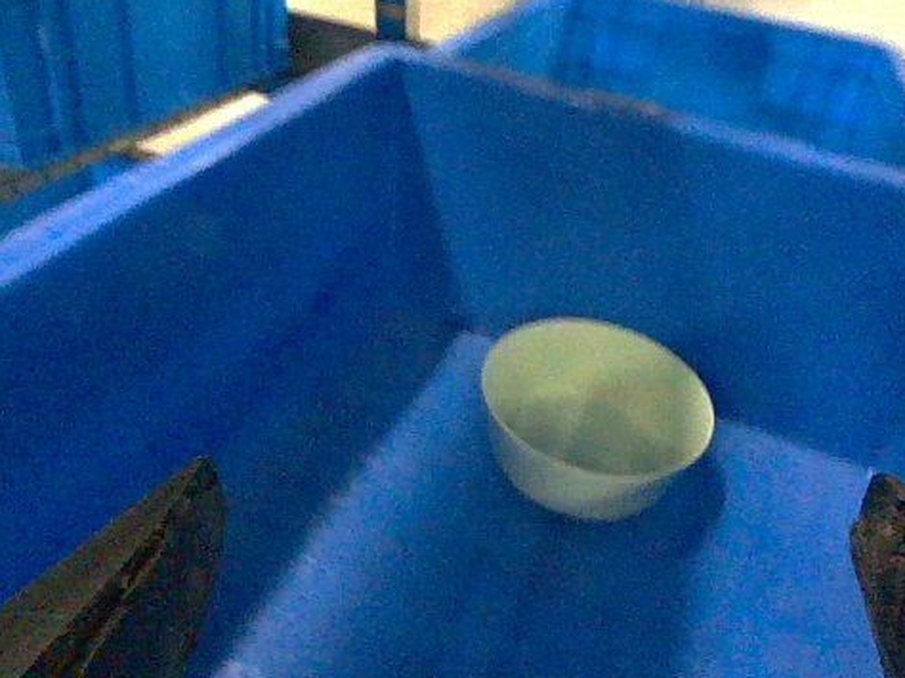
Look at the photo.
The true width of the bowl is 12 cm.
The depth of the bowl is 45 cm.
